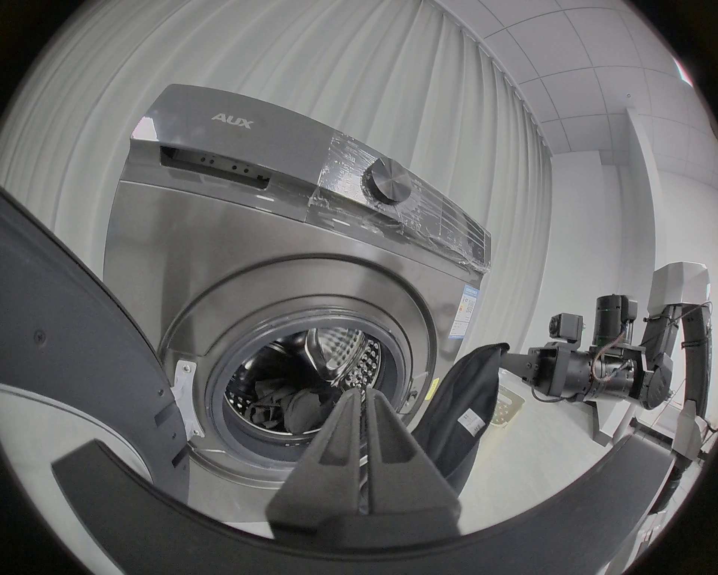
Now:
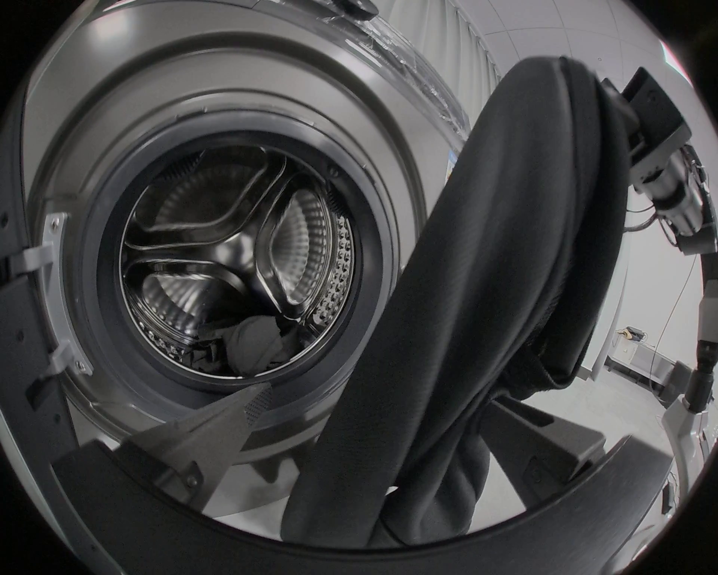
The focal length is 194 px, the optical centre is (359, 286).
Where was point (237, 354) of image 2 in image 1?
[291, 419]
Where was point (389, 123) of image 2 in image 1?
[410, 291]
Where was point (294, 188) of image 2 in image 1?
hidden
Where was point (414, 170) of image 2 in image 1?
[427, 316]
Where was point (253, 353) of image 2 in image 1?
[301, 419]
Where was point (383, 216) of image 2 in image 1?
[399, 354]
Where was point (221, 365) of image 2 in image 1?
[277, 424]
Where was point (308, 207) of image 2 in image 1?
hidden
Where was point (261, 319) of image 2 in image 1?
[308, 394]
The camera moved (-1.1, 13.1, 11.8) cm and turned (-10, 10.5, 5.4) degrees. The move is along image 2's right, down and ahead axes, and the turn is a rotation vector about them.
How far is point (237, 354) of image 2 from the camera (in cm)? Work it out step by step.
Match in image 1: (291, 419)
Lens distortion: too large to triangulate
Estimated depth ≈ 22.9 cm
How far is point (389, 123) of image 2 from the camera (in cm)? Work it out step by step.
Match in image 1: (410, 291)
Lens distortion: too large to triangulate
Estimated depth ≈ 17.3 cm
